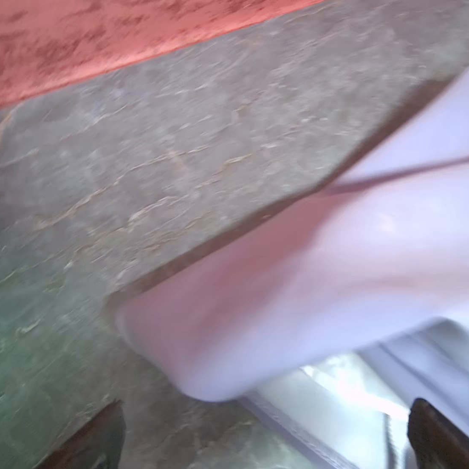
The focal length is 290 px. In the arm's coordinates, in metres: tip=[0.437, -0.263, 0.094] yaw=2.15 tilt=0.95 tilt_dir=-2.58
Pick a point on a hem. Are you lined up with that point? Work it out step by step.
Hem: at (303, 437)
Where the gripper would land if lowered vertically: (265, 413)
Offset right in the image ≈ 0.022 m
Offset up in the image ≈ -0.012 m
Image right, in the arm's axes = (cos(yaw), sin(yaw)) = (cos(2.15), sin(2.15)) = (-0.547, 0.837)
Image up, in the arm's axes = (-sin(yaw), cos(yaw)) = (-0.837, -0.547)
Move = offset right × image right + offset up × image up = 0.022 × (-0.547, 0.837) + (-0.012) × (-0.837, -0.547) = (-0.002, 0.025) m
New position = tip + move = (0.437, -0.263) + (-0.002, 0.025) = (0.435, -0.238) m
Length of the move = √((-0.002)² + 0.025²) = 0.025 m
Lined up (within 0.02 m)? 0.025 ≥ 0.02, so no
